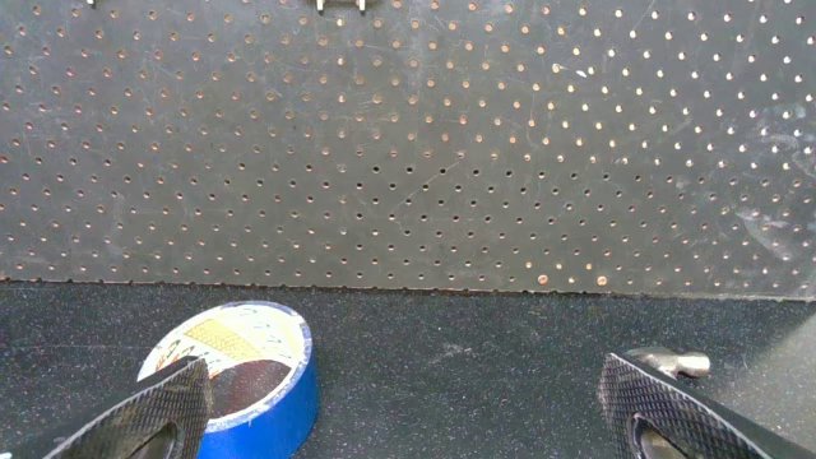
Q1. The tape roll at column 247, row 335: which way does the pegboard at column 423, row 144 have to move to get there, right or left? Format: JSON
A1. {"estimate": "left"}

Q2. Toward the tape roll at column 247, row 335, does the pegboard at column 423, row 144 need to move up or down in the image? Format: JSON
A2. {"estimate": "down"}

